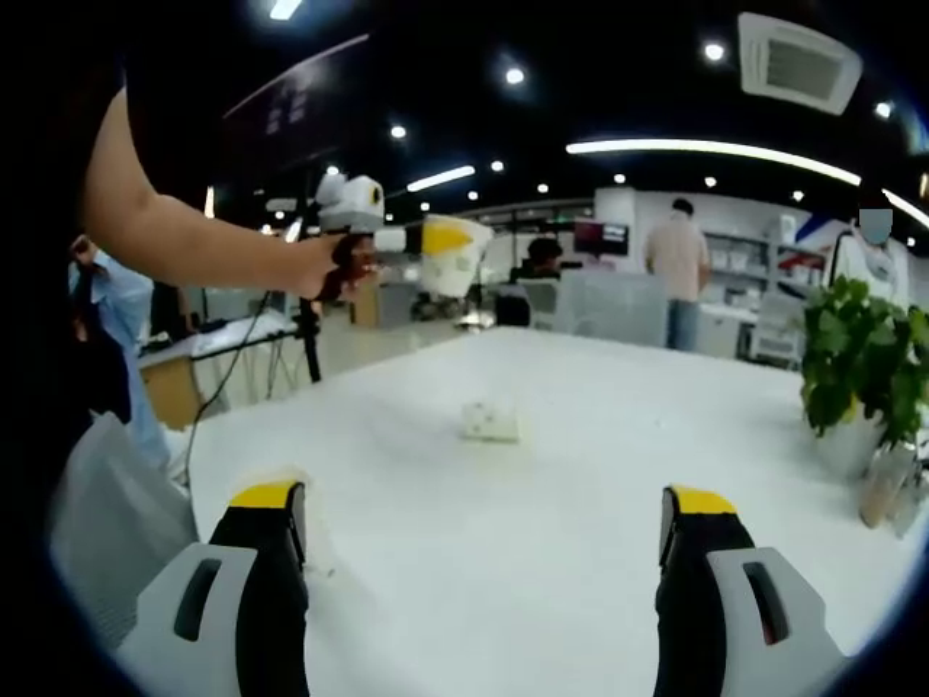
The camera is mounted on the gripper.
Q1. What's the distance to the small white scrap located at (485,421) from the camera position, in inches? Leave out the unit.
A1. 16.9

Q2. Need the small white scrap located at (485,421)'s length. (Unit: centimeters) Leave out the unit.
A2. 7.9

